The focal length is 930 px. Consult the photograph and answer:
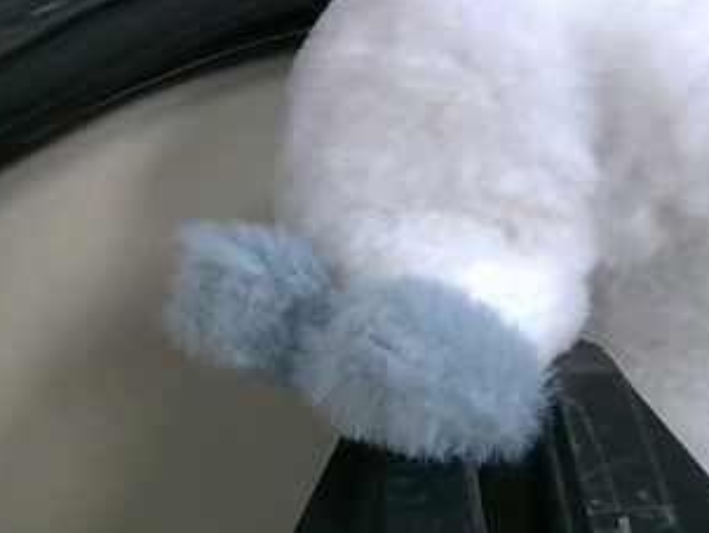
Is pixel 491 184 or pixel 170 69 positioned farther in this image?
pixel 170 69

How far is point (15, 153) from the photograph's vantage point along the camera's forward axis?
131 millimetres

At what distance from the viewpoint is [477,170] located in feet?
0.258

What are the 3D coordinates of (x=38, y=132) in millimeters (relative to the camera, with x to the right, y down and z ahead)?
(-45, -19, 132)

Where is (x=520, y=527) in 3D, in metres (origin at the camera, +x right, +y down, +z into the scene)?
(0.014, 0.022, 0.078)

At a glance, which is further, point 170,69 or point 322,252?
point 170,69

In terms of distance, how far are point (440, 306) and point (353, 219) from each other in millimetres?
12

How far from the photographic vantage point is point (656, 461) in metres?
0.071

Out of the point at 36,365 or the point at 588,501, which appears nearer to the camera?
the point at 588,501

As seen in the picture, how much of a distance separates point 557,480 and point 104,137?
0.087 metres

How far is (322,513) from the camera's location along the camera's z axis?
0.070 metres

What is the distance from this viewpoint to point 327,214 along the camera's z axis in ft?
0.258

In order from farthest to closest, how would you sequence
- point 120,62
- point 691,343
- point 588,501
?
point 120,62, point 691,343, point 588,501

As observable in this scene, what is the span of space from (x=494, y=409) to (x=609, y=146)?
30mm

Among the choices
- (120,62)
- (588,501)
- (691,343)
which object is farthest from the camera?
(120,62)

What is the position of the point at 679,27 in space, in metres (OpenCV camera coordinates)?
(0.030, -0.022, 0.085)

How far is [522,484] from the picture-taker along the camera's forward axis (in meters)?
0.077

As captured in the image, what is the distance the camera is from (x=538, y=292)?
0.077m

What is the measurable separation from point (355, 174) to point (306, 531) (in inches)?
1.18

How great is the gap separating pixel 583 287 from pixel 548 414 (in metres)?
0.013

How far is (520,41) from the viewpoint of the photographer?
82 mm

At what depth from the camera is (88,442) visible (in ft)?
0.358
